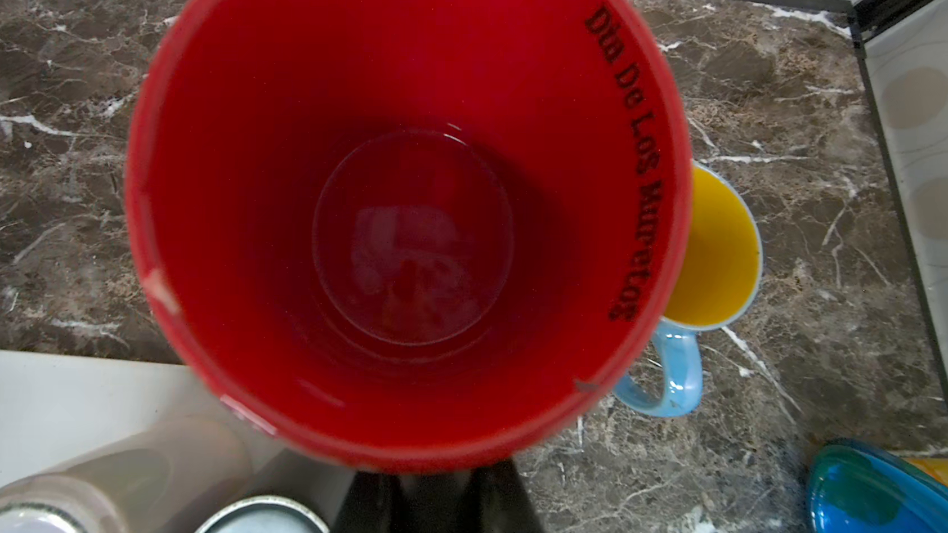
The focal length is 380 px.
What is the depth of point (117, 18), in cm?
34.0
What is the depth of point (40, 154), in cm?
30.4
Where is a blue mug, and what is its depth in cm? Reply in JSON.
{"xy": [715, 255], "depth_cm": 21.7}
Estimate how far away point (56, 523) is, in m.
0.145
